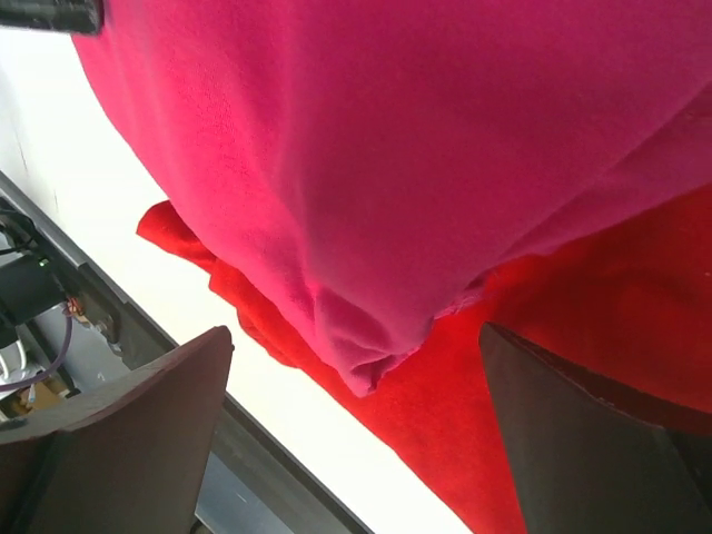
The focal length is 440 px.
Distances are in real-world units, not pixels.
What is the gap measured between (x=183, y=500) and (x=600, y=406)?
102 mm

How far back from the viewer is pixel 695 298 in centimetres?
11.6

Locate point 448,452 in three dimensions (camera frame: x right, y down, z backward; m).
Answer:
(0.037, 0.082, -0.197)

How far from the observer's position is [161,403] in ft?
0.317

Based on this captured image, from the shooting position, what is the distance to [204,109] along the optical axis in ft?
0.453

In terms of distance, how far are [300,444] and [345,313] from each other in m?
0.280

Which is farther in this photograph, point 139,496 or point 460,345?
point 460,345

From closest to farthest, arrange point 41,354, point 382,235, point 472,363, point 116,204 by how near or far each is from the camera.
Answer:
point 382,235
point 472,363
point 116,204
point 41,354

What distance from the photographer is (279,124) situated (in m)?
0.126

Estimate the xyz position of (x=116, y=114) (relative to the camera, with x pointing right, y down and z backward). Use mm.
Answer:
(-120, -76, -193)

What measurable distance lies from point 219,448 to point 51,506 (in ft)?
1.608

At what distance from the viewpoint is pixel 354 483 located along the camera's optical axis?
36.7 cm

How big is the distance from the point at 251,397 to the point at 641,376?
1.065ft

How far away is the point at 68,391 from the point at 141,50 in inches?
33.09

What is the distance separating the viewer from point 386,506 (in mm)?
359

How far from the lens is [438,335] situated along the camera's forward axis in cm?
17.9

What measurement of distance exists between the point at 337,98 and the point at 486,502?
0.599ft

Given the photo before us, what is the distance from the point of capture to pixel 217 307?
1.058 feet

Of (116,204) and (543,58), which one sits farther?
(116,204)

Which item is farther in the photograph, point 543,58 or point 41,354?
point 41,354

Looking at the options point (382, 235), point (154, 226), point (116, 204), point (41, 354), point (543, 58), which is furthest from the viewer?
point (41, 354)

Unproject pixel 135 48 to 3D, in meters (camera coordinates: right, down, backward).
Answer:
(-0.080, -0.078, -0.140)

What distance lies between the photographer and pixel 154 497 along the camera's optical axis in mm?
94
